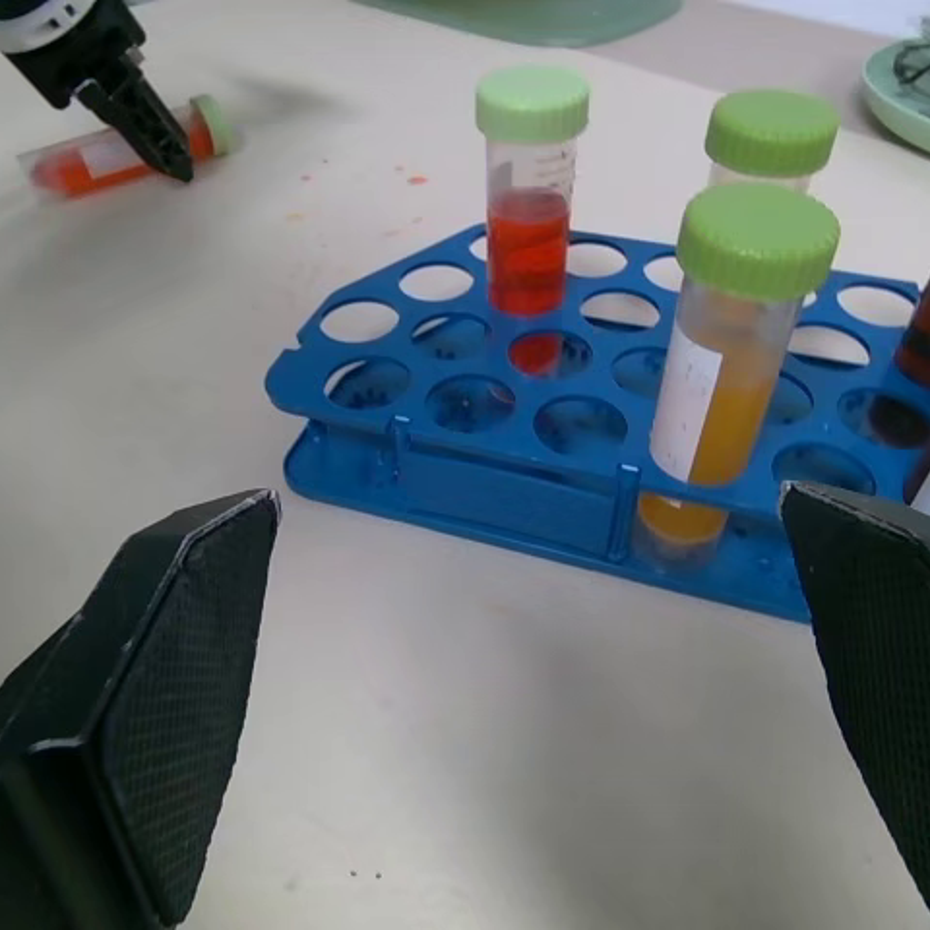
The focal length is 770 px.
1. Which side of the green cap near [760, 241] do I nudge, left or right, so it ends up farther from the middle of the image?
left
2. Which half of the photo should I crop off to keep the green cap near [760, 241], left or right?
left
